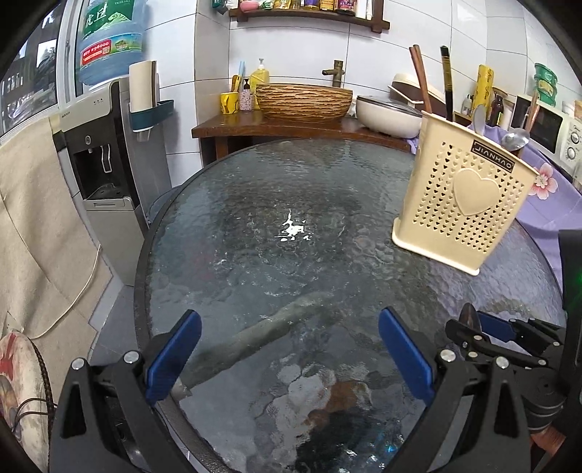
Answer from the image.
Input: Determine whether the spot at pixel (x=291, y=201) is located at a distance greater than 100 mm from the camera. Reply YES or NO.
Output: YES
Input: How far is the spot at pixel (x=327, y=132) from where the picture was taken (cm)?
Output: Close to 67.3 cm.
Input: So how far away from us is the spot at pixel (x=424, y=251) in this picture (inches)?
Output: Looks like 9.3 in.
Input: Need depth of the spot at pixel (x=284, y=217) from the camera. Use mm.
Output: Looks like 283 mm.
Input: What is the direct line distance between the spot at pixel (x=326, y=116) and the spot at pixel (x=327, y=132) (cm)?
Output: 9.6 cm or so.
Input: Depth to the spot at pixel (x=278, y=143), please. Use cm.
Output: 52.2 cm.
